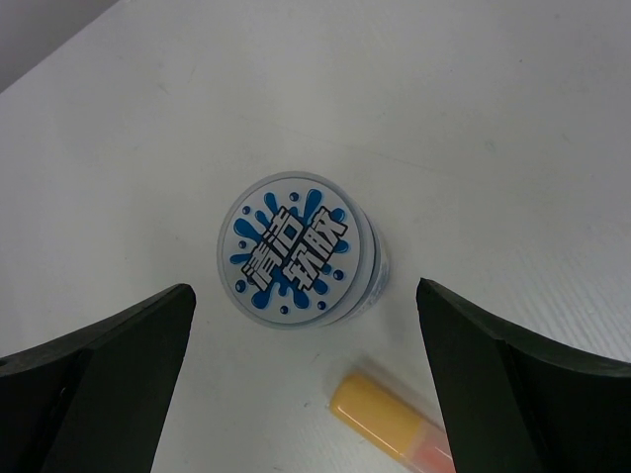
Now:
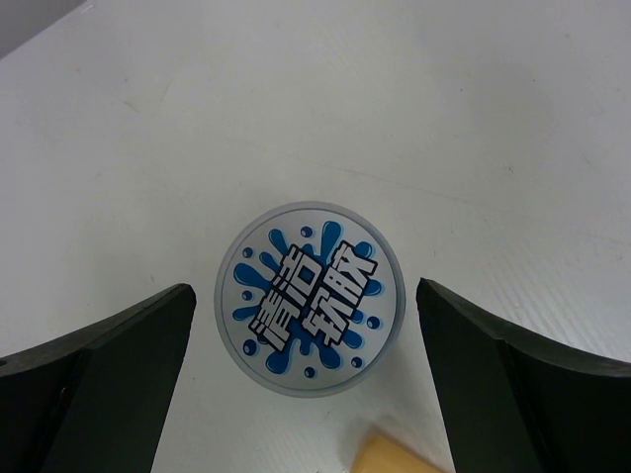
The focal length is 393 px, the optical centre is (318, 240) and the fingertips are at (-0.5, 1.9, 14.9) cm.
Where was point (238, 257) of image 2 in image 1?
[239, 213]
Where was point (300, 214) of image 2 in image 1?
[290, 181]
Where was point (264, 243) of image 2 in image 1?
[260, 203]
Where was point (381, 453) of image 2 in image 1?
[356, 388]
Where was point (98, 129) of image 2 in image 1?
[135, 108]
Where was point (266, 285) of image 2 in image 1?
[258, 237]
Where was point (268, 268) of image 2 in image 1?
[261, 224]
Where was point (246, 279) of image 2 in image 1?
[243, 231]
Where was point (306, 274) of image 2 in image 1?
[290, 231]
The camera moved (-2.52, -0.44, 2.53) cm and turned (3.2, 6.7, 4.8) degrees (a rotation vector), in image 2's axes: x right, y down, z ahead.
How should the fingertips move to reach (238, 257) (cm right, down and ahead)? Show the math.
Same point in image 1: (239, 213)
Lens distortion: small
With the camera's turn undone = (239, 213) rotated by (-3.2, -6.7, -4.8) degrees = (189, 243)
Shift in x = 189 - 238 = -49 px
Pixels from centre = 189 - 318 = -129 px
Depth = (focal length * move right - pixels from centre * move ahead) / shift = (393 * (-2.52) - (-129) * 2.53) / (-49) = (-990.36 - (-326.37)) / (-49) = -663.99 / (-49) = 13.6 cm
Right of the camera = (x - centre x) * depth / focal length = (238 - 318) * 13.6 / 393 = -2.8 cm
Down from the camera = (y - centre y) * depth / focal length = (257 - 240) * 13.6 / 393 = 0.6 cm
Offset = (right, down, depth) - fingertips = (-2.8, 0.6, 13.6) - (-0.5, 1.9, 14.9) = (-2.3, -1.3, -1.3) cm
Between the fingers? no
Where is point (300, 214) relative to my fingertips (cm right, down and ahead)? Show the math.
Same point in image 1: (290, 181)
Lens distortion: small
With the camera's turn undone = (290, 181) rotated by (-3.2, -6.7, -4.8) degrees = (240, 207)
Shift in x = 240 - 300 = -60 px
Pixels from centre = 240 - 318 = -78 px
Depth = (focal length * move right - pixels from centre * move ahead) / shift = (393 * (-2.52) - (-78) * 2.53) / (-60) = (-990.36 - (-197.34)) / (-60) = -793.02 / (-60) = 13.2 cm
Right of the camera = (x - centre x) * depth / focal length = (300 - 318) * 13.2 / 393 = -0.6 cm
Down from the camera = (y - centre y) * depth / focal length = (214 - 240) * 13.2 / 393 = -0.9 cm
Offset = (right, down, depth) - fingertips = (-0.6, -0.9, 13.2) - (-0.5, 1.9, 14.9) = (-0.1, -2.8, -1.7) cm
Between the fingers? no
